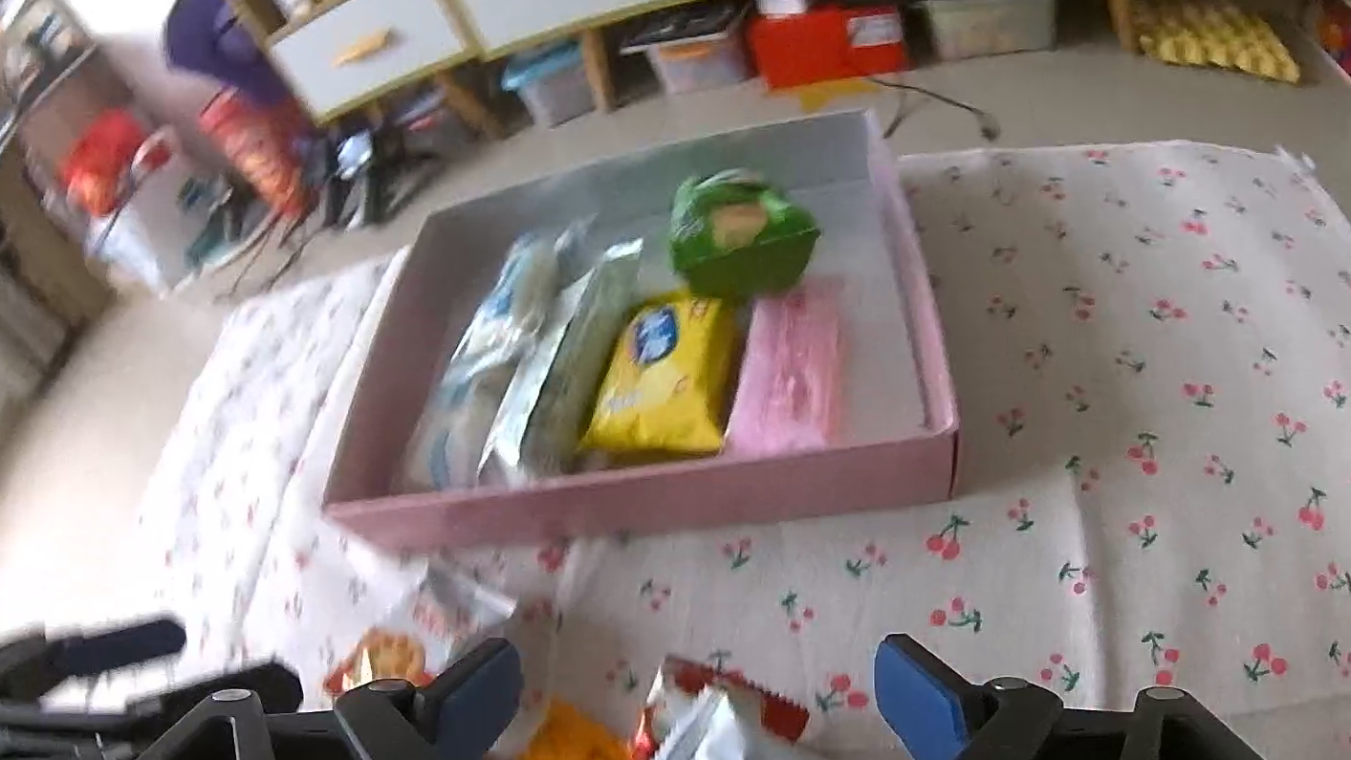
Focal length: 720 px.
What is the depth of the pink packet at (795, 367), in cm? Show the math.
True size ≈ 3.7 cm
Edge pixels: (742, 362), (841, 372)
Size in the image = √((841 − 742)² + (372 − 362)²) = 100 px
Distance from the camera = focal length × true size / size in the image = 720 × 3.7 / 100 = 26.6 cm
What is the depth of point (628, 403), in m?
0.273
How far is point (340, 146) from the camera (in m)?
1.102
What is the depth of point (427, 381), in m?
0.344
